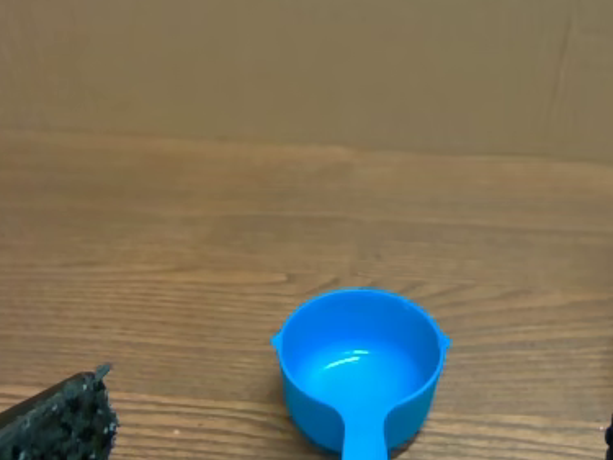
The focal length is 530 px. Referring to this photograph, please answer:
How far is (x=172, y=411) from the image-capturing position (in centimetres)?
30.6

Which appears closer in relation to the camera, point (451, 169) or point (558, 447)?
point (558, 447)

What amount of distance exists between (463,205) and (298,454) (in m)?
0.297

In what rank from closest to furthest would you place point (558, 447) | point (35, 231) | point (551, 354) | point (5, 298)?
point (558, 447) < point (551, 354) < point (5, 298) < point (35, 231)

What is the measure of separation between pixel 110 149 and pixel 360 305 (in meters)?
0.413

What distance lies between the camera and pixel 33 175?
56.7 centimetres

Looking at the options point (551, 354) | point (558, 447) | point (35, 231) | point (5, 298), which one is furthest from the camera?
point (35, 231)

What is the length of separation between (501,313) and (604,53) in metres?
0.340

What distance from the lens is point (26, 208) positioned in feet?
1.665

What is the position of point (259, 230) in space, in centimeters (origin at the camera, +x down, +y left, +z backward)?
(0.0, 3.9, -46.5)

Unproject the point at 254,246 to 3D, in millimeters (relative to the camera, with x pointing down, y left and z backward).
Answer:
(13, 41, -443)

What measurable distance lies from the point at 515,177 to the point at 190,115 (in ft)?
1.214

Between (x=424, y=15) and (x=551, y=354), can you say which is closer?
(x=551, y=354)

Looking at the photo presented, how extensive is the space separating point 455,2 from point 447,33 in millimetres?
31

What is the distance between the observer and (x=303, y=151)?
1.980 feet

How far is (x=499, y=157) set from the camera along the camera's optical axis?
1.907ft

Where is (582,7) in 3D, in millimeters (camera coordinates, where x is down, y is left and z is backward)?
(-226, -279, -500)

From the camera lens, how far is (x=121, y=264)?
429 mm

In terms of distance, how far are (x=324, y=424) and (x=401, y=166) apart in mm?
363

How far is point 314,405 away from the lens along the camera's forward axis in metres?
0.249

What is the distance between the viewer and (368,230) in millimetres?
459

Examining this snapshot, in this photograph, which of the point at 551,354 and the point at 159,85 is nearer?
the point at 551,354

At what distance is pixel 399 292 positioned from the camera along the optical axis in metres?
0.385
